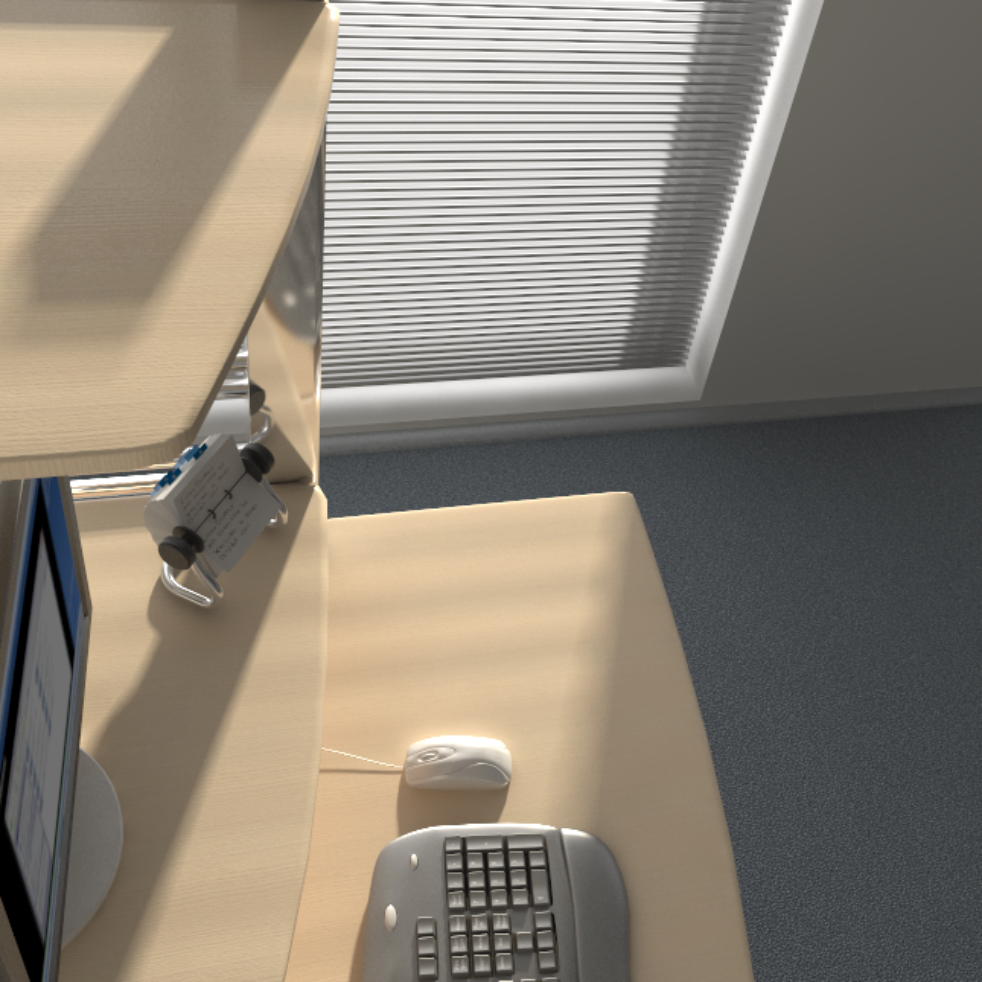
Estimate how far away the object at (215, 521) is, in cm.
135.3
